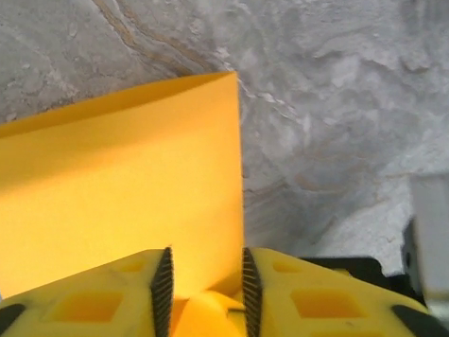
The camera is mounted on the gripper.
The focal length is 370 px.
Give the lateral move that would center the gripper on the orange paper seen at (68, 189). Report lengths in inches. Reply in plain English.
The left-right offset of the orange paper seen at (68, 189) with respect to the end effector is 2 inches left.
